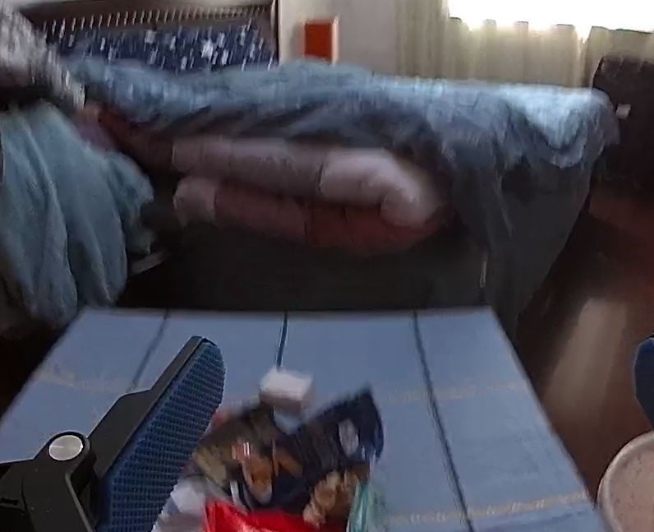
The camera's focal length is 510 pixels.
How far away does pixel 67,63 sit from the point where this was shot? That's 138 centimetres.
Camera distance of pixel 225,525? About 32 centimetres.
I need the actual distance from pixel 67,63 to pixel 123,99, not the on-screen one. roughly 49 centimetres
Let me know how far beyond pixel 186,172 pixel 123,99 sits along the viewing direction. My estimate is 15 centimetres.
